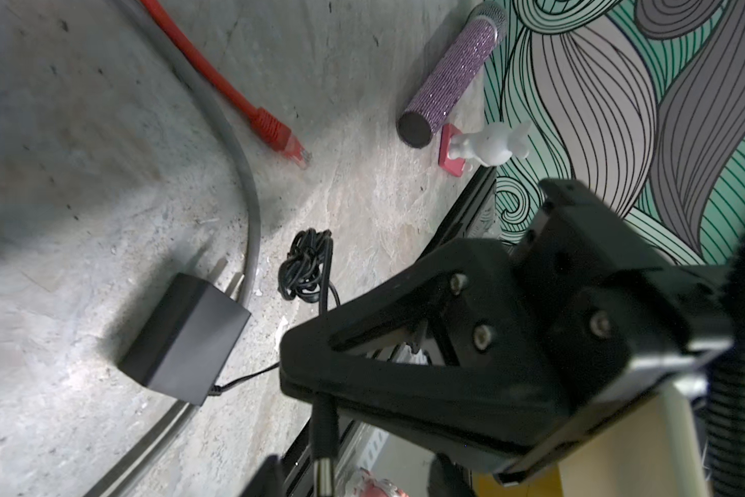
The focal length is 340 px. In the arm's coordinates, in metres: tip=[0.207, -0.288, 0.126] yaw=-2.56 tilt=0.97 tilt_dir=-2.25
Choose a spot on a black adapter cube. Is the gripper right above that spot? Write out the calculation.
Black adapter cube: at (175, 359)
Going straight down, the gripper lands at: (167, 368)
Error right in the picture: about 0.003 m
Error up in the picture: about 0.003 m
Picture right, in the arm's axes = (cos(yaw), sin(yaw)) = (cos(-2.56), sin(-2.56)) = (-0.836, -0.549)
Picture up, in the arm's axes = (-sin(yaw), cos(yaw)) = (0.549, -0.836)
Move = error right * picture right + error up * picture up = 0.003 * (-0.836, -0.549) + 0.003 * (0.549, -0.836) = (-0.001, -0.004) m
Target = tip + move = (0.207, -0.288) + (-0.001, -0.004) = (0.206, -0.292) m
Distance to move = sqrt((-0.001)^2 + (-0.004)^2) = 0.004 m
Lined up (within 0.02 m)? 0.004 < 0.02, so yes
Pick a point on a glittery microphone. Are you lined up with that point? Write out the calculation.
Glittery microphone: at (425, 113)
Going straight down, the gripper lands at: (167, 368)
Error right in the picture: about 0.237 m
Error up in the picture: about 0.135 m
Picture right, in the arm's axes = (cos(yaw), sin(yaw)) = (cos(-2.56), sin(-2.56)) = (-0.836, -0.549)
Picture up, in the arm's axes = (-sin(yaw), cos(yaw)) = (0.549, -0.836)
Move = error right * picture right + error up * picture up = 0.237 * (-0.836, -0.549) + 0.135 * (0.549, -0.836) = (-0.124, -0.243) m
Target = tip + move = (0.207, -0.288) + (-0.124, -0.243) = (0.083, -0.531) m
Distance to move = sqrt((-0.124)^2 + (-0.243)^2) = 0.273 m
Lined up (within 0.02 m)? 0.273 >= 0.02, so no
